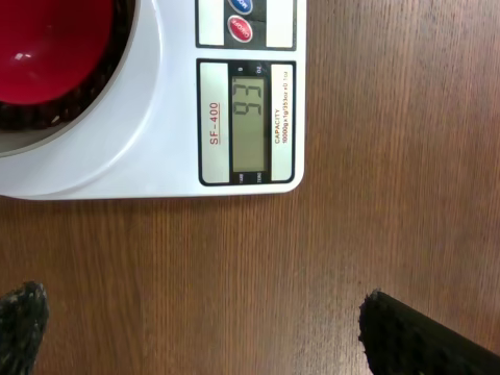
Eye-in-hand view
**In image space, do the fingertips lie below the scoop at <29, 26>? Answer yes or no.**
Yes.

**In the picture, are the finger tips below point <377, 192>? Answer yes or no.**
Yes.

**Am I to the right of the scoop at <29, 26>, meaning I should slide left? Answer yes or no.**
yes

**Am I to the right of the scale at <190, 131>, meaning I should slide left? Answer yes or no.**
yes

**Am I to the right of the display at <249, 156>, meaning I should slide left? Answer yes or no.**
no

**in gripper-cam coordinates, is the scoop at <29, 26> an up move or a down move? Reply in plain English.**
Shift up.

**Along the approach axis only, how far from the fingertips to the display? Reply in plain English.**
109 mm from the fingertips.

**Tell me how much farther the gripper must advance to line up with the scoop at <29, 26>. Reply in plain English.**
Roughly 64 mm ahead of the tips.

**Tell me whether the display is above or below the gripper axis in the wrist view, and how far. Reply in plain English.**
Shift 4 mm up to line up.

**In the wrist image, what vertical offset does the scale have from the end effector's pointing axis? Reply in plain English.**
A correction of 19 mm up.

